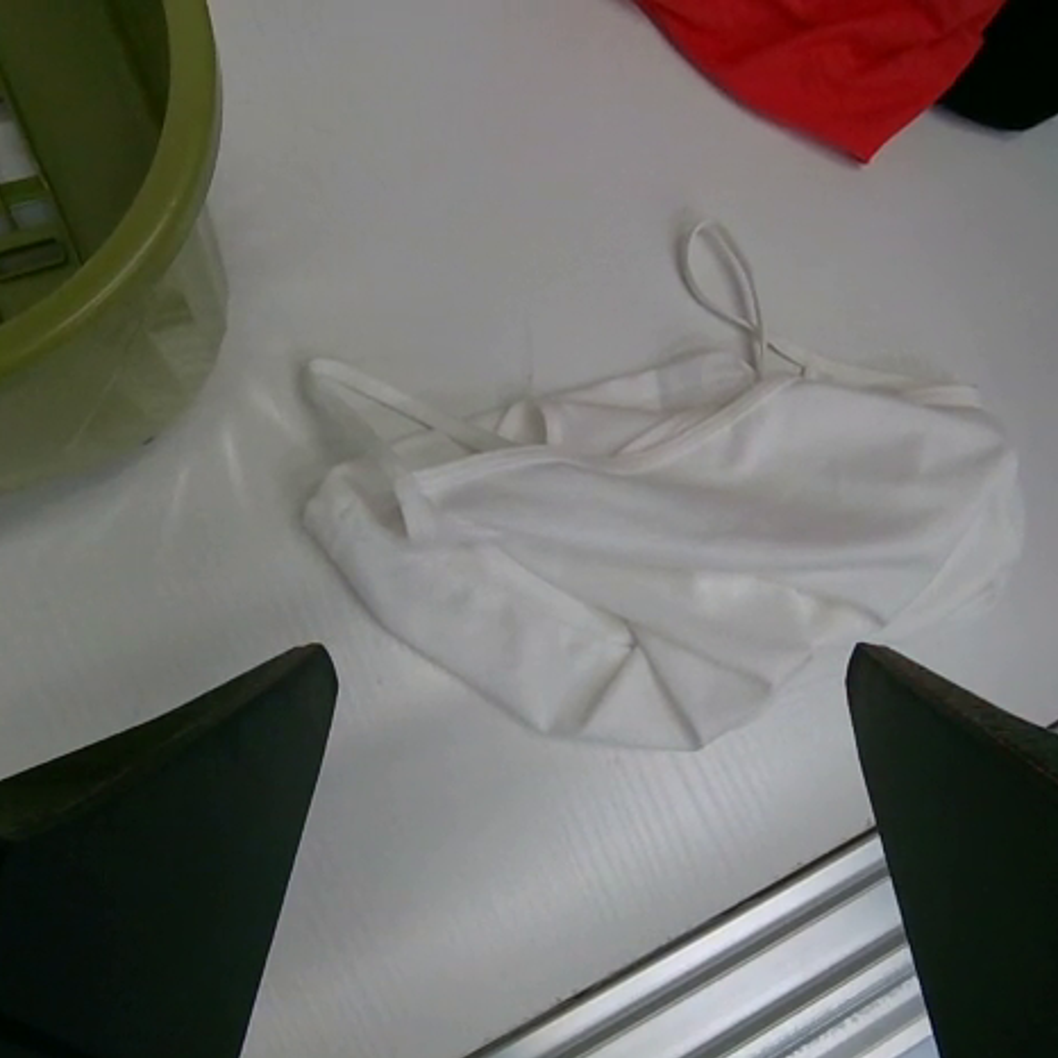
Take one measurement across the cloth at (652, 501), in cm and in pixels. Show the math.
True size ≈ 28.8 cm
Opposite edges: (366, 604), (968, 390)
Apparent size = sqrt((968 - 366)^2 + (604 - 390)^2) = 639 px
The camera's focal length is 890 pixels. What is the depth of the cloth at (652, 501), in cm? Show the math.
Depth = focal length * true size / apparent size = 890 * 28.8 / 639 = 40.1 cm
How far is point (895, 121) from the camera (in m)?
0.413
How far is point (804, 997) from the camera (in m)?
0.373
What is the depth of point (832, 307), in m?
0.408
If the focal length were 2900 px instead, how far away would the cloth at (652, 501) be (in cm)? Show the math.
Depth = focal length * true size / apparent size = 2900 * 28.8 / 639 = 130.7 cm
